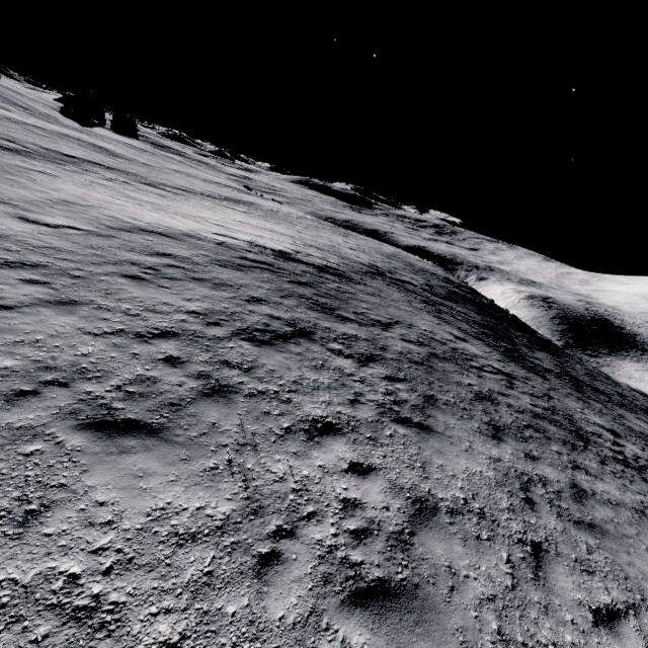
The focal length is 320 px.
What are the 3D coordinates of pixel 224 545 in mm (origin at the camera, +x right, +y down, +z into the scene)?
(-1165, 2585, 3785)

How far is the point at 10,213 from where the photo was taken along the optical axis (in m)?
10.8

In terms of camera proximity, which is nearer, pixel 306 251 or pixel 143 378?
pixel 143 378

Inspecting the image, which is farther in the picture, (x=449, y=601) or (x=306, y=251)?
(x=306, y=251)

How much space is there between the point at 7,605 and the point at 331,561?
3122 mm

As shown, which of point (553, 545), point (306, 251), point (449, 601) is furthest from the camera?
point (306, 251)

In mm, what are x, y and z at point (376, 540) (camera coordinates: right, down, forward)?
(729, 3023, 4531)

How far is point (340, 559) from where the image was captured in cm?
411

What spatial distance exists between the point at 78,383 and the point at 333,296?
10.8 metres

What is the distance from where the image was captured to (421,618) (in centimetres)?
383

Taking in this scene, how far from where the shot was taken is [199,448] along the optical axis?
16.1 feet

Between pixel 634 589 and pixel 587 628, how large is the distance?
6.70 feet

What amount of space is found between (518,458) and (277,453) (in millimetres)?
6637

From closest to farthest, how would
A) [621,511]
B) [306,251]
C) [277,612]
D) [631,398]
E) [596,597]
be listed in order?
[277,612]
[596,597]
[621,511]
[306,251]
[631,398]

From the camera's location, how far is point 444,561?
183 inches

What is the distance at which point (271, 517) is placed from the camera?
4297mm

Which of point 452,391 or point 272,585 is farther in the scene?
point 452,391

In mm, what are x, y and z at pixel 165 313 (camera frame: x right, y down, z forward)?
(-3932, -264, 8039)

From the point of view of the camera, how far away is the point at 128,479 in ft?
13.4

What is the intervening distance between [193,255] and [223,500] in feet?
35.1

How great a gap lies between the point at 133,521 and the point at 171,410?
190cm

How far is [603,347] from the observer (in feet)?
252

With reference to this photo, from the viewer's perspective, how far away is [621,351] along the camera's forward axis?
7688 centimetres
